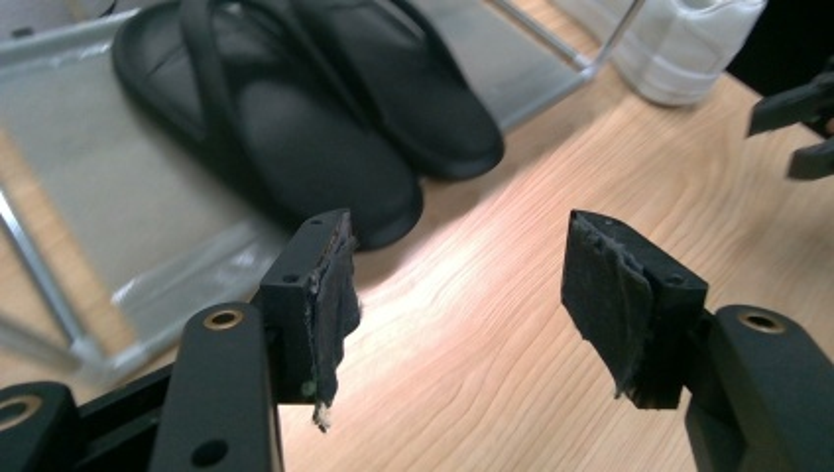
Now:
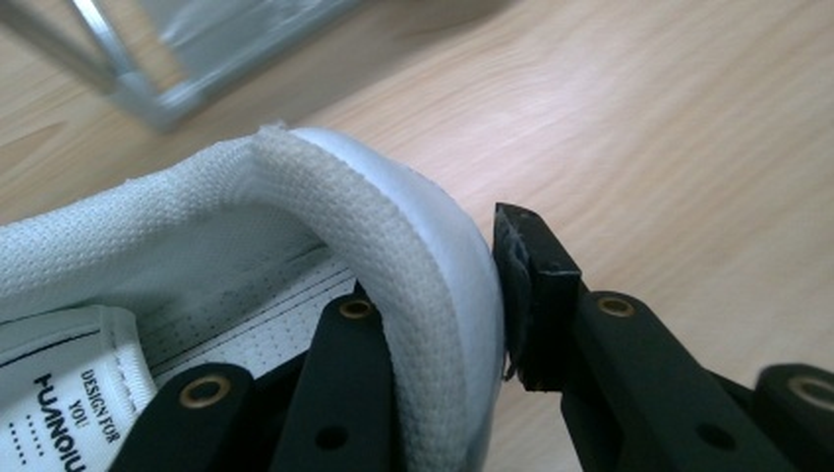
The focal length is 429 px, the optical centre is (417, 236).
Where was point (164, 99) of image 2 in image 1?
[113, 363]
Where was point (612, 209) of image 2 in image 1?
[497, 422]
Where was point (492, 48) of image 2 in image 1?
[394, 297]
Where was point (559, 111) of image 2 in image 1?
[448, 344]
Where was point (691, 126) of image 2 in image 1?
[542, 348]
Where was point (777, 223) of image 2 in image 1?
[612, 418]
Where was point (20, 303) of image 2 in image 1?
out of view
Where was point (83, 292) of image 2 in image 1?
out of view
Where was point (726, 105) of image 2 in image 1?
[562, 330]
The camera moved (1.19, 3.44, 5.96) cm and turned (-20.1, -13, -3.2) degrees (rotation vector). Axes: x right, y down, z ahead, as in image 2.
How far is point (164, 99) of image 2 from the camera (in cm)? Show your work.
Match in image 1: (113, 363)
Lens distortion: small
Without the rotation = (113, 363) rotated by (20.1, 13, 3.2) degrees = (246, 191)
Parallax in y = 191 − 99 = 92 px
Pixels from centre = 191 − 236 = -45 px
Depth = (focal length × move down − pixels from centre × move ahead) / parallax = (429 × 3.44 − (-45) × 5.96) / 92 = (1475.76 − (-268.2)) / 92 = 1743.96 / 92 = 19.0 cm
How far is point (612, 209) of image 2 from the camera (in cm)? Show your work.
Match in image 1: (497, 422)
Lens distortion: small
Without the rotation = (497, 422) rotated by (20.1, 13, 3.2) degrees = (586, 274)
Parallax in y = 274 − 209 = 65 px
Pixels from centre = 274 − 236 = 38 px
Depth = (focal length × move down − pixels from centre × move ahead) / parallax = (429 × 3.44 − 38 × 5.96) / 65 = (1475.76 − 226.48) / 65 = 1249.28 / 65 = 19.2 cm
